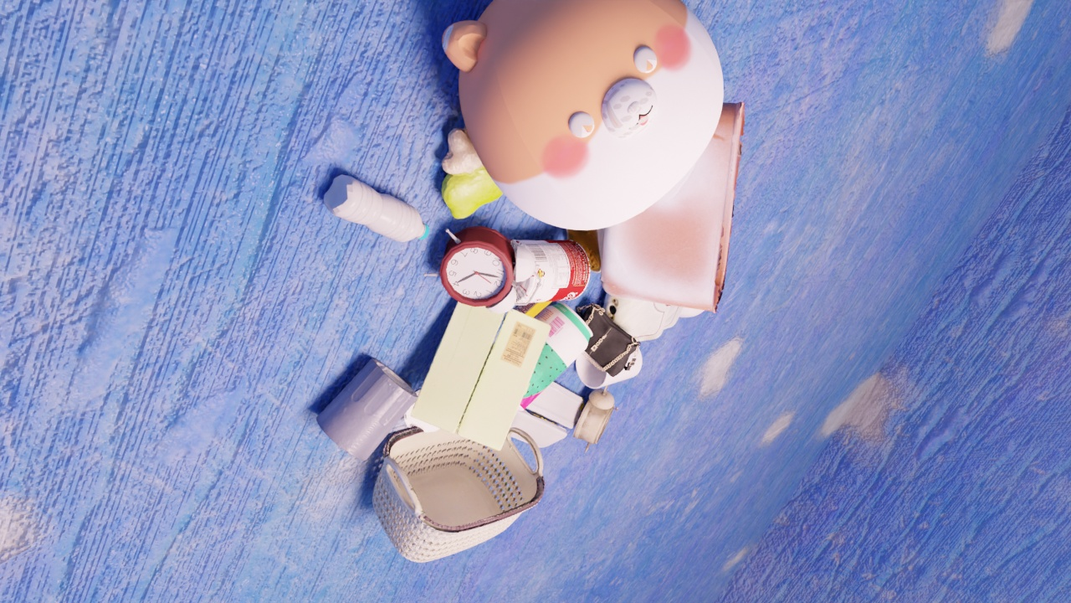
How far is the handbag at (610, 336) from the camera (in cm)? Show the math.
Opposite edges: (576, 311), (631, 365)
Actual size ≈ 12.3 cm
Size in pixels = √((631 − 576)² + (365 − 311)²) = 77 px
Focal length ≈ 770 px
Depth = focal length × actual size / size in pixels = 770 × 12.3 / 77 = 123.0 cm
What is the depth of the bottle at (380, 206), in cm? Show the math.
Opposite edges: (328, 188), (424, 235)
Actual size ≈ 11.8 cm
Size in pixels = √((424 − 328)² + (235 − 188)²) = 107 px
Depth = focal length × actual size / size in pixels = 770 × 11.8 / 107 = 84.9 cm
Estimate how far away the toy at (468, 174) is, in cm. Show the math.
Opposite edges: (449, 132), (492, 202)
Actual size ≈ 9.5 cm
Size in pixels = √((492 − 449)² + (202 − 132)²) = 82 px
Depth = focal length × actual size / size in pixels = 770 × 9.5 / 82 = 89.2 cm
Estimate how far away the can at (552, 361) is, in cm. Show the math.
Opposite edges: (592, 331), (521, 403)
Actual size ≈ 15.2 cm
Size in pixels = √((592 − 521)² + (403 − 331)²) = 101 px
Depth = focal length × actual size / size in pixels = 770 × 15.2 / 101 = 115.9 cm
